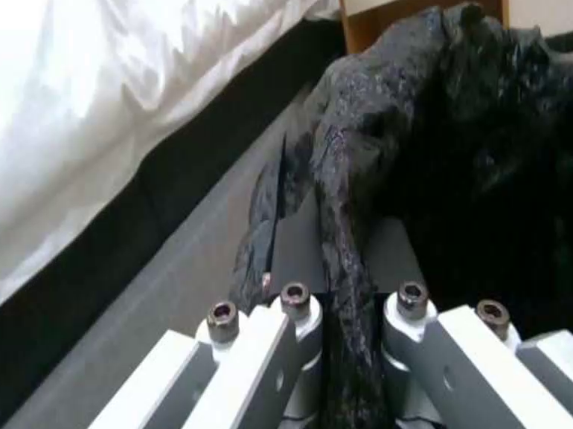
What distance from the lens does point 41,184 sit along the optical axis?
0.345 metres

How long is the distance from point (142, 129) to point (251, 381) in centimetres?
43.6

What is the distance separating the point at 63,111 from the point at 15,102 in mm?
39

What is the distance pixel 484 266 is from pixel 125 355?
418 millimetres

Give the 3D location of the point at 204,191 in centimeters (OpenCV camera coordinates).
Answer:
(-13.6, -2.9, 61.2)

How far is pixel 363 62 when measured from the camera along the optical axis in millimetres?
140

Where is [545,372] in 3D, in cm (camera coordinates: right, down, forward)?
(5.3, 2.4, 7.1)

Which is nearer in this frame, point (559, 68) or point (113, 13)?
point (559, 68)

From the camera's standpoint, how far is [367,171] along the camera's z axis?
0.111 m

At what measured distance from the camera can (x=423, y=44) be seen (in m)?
0.135

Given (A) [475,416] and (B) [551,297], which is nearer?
(A) [475,416]

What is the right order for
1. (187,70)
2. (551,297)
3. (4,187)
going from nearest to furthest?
(551,297)
(4,187)
(187,70)

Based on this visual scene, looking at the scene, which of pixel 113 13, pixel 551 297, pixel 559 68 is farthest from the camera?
pixel 113 13

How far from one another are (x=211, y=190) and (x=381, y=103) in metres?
0.534

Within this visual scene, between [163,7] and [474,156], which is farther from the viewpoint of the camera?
[163,7]

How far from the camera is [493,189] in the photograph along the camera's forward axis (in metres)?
0.174

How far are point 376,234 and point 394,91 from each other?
0.039 meters

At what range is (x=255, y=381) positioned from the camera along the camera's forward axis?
2.85 inches

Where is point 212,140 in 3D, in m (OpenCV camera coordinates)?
(-0.125, -0.094, 0.623)

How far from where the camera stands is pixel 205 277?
1.867 ft

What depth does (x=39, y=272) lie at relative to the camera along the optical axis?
0.380m

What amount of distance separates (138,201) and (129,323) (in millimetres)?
118

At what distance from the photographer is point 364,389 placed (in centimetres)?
9.2
